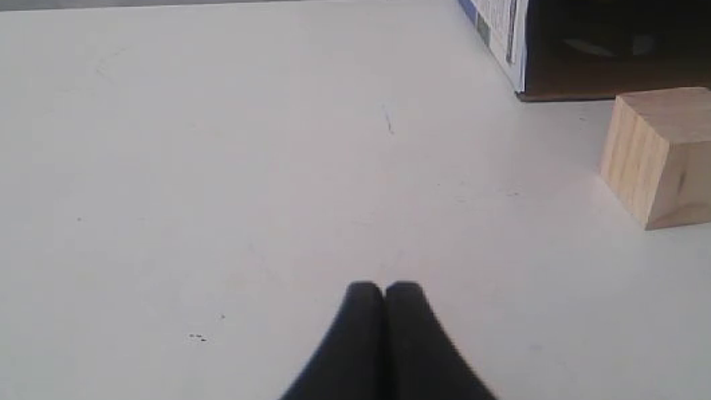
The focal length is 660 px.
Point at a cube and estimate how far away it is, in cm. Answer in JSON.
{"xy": [680, 153], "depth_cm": 35.7}
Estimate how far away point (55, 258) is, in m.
0.353
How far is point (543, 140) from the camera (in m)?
0.462
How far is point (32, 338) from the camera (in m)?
0.307
